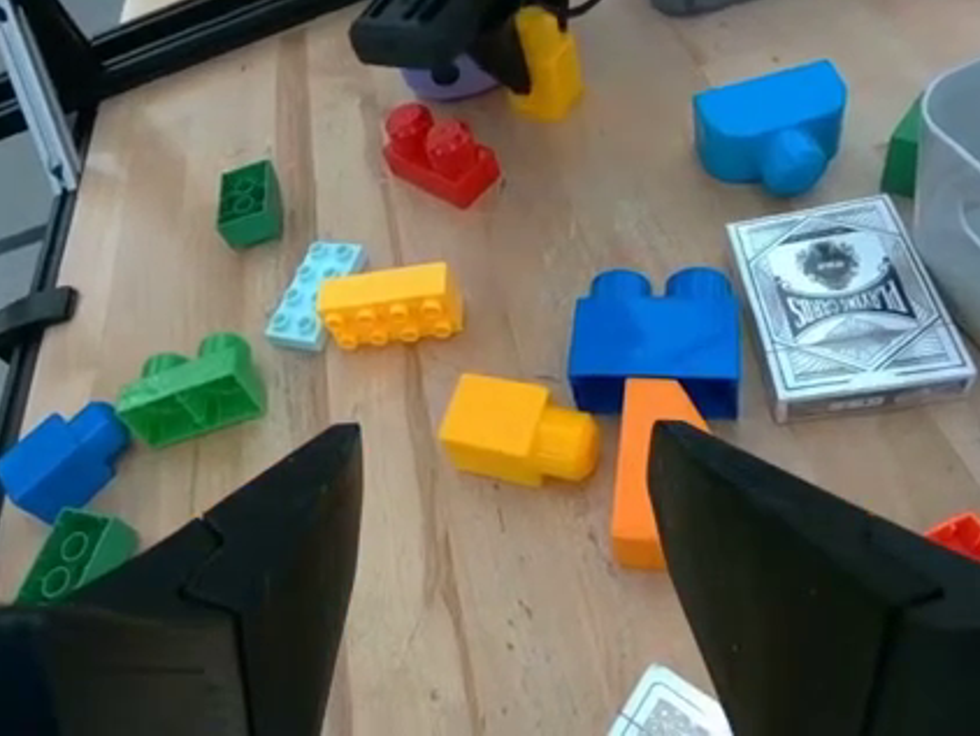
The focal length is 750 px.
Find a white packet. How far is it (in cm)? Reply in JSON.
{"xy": [837, 300], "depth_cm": 29.1}
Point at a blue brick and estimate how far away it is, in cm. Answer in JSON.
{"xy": [656, 335], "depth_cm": 29.3}
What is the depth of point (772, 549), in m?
0.073
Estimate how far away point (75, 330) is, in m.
0.450
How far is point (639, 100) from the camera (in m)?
0.420
